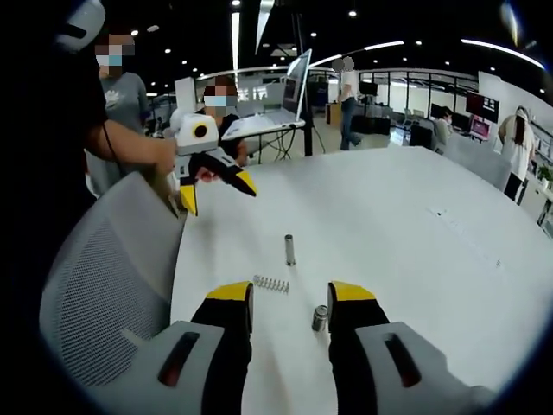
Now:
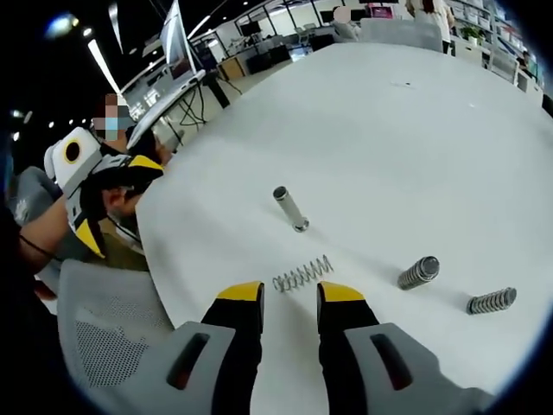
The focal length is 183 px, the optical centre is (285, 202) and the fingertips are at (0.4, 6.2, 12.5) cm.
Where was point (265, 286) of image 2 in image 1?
[254, 286]
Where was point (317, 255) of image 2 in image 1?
[285, 280]
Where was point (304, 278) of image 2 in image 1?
[271, 286]
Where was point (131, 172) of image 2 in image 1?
[233, 176]
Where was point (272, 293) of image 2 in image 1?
[258, 293]
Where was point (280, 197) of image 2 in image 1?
[287, 239]
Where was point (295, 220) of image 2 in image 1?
[288, 257]
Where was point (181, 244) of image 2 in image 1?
[224, 233]
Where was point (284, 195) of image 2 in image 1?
[290, 240]
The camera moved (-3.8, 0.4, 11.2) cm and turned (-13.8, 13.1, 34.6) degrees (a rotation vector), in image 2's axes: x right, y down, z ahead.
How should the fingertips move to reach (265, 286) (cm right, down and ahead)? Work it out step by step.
Match in image 1: (254, 286)
Lens distortion: too large to triangulate
Estimated depth: about 15.9 cm
Right of the camera: about -1.8 cm
Down from the camera: about 7.9 cm
From the fingertips = (right, down, depth) - fingertips = (-1.8, 7.9, 15.9) - (0.4, 6.2, 12.5) = (-2.2, 1.7, 3.4) cm
Between the fingers? no
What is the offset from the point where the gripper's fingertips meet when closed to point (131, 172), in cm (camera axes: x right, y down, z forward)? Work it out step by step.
Match in image 1: (233, 176)
Lens distortion: too large to triangulate
Estimated depth: about 13.9 cm
Right of the camera: about -16.0 cm
Down from the camera: about -3.1 cm
From the fingertips = (right, down, depth) - fingertips = (-16.0, -3.1, 13.9) - (0.4, 6.2, 12.5) = (-16.4, -9.3, 1.4) cm
Between the fingers? no
